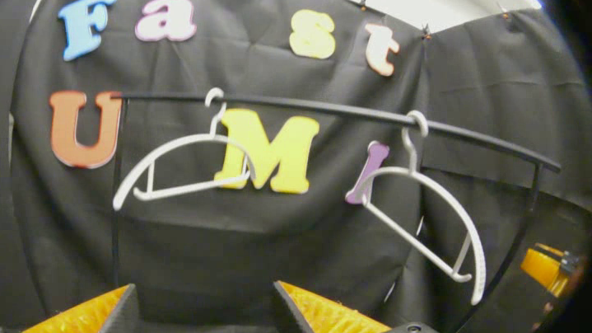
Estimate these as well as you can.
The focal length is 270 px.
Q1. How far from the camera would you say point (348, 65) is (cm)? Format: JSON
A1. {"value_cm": 93.3}

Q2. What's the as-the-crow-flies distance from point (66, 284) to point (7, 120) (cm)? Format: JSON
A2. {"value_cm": 78.5}

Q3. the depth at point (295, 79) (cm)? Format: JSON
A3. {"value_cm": 85.7}

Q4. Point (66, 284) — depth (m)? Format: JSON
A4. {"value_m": 0.655}

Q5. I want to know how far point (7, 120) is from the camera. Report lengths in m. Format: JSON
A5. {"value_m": 0.402}

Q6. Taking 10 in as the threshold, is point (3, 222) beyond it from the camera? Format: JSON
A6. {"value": true}

